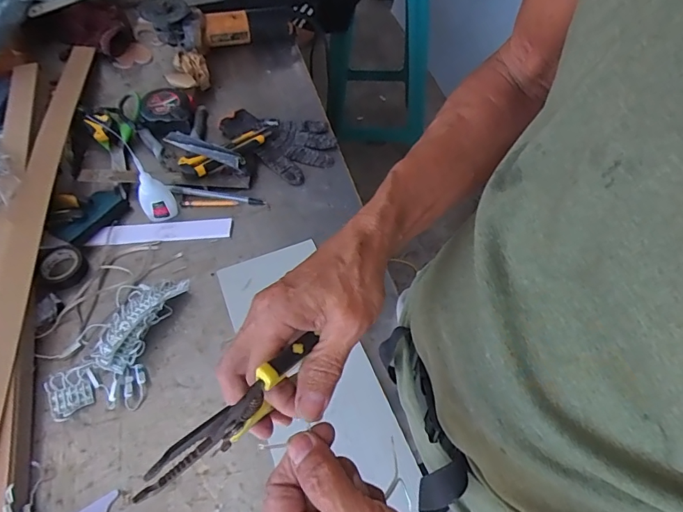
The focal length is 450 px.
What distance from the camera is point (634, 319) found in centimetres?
21.0

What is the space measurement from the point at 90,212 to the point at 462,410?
588 mm

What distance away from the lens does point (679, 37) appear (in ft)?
0.558

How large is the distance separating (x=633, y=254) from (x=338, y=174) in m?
0.543

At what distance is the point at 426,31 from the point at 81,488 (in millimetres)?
1524

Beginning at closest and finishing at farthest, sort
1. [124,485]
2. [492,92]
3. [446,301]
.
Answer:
[446,301], [492,92], [124,485]

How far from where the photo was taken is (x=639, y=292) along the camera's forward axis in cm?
20.6

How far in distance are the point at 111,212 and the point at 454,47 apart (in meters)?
1.555

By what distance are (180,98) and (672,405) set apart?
76.8cm

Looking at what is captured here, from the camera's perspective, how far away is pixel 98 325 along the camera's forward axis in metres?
0.552

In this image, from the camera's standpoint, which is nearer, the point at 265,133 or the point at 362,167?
the point at 265,133

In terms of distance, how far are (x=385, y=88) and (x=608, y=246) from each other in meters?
2.008

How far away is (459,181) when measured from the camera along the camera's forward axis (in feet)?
1.171

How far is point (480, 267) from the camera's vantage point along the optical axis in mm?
295

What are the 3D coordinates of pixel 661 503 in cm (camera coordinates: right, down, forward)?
(16.2, 12.5, 22.7)

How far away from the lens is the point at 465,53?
1.794 metres

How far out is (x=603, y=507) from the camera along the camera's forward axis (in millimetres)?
252

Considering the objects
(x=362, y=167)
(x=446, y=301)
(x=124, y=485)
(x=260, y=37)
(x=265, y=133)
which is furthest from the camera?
(x=362, y=167)

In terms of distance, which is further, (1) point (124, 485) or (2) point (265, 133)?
(2) point (265, 133)

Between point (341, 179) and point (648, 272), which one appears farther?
point (341, 179)

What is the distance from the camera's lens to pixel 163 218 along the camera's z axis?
25.84 inches

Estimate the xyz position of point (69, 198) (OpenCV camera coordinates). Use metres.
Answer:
(-0.389, -0.082, 0.645)

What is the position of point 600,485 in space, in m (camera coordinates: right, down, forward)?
(0.145, 0.129, 0.252)
